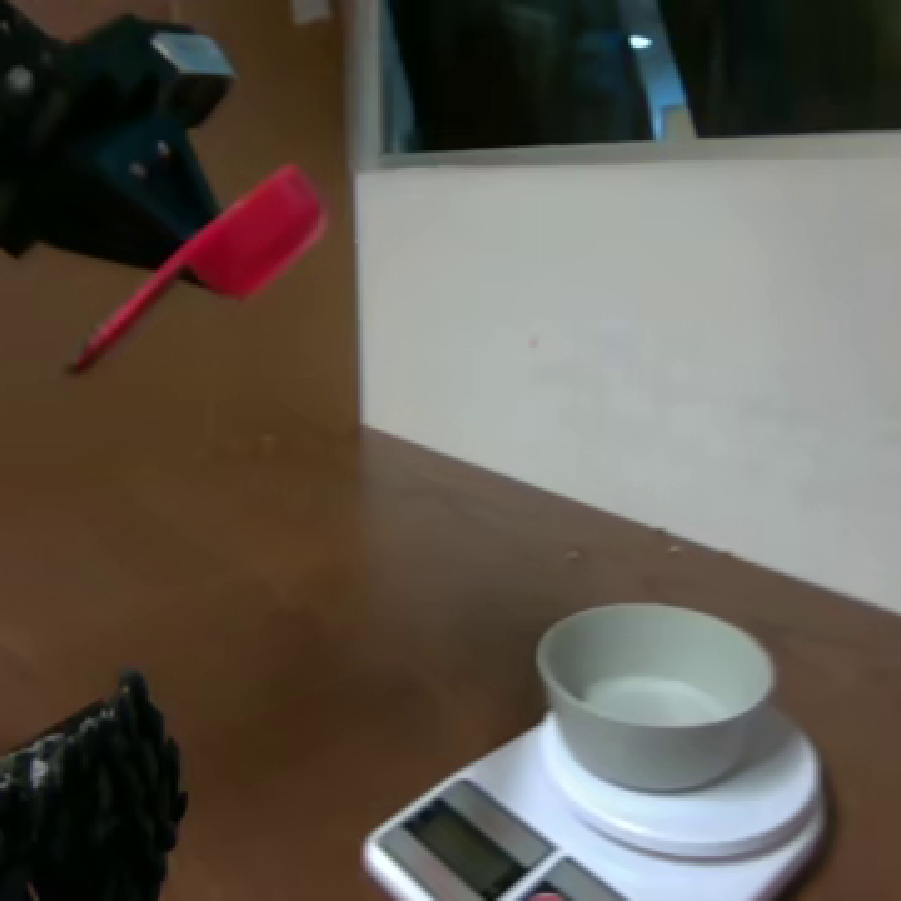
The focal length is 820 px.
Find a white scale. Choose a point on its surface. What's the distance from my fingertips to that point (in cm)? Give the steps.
Where the fingertips would meet: at (548, 744), depth ≈ 9.5 cm
White scale: at (526, 829), depth ≈ 38.2 cm
Ahead = object depth - fingertip depth = 38.2 - 9.5 = 28.7 cm
Right of the fingertips ≈ -1.1 cm
Down from the fingertips ≈ 14.6 cm
Distance = √(ahead² + right² + down²) = √(28.7² + (-1.1)² + 14.6²) = 32.2 cm
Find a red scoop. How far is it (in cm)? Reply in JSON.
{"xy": [244, 249], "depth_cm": 32.8}
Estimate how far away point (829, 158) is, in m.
0.639
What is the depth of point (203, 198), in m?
0.353
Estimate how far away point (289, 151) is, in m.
1.012
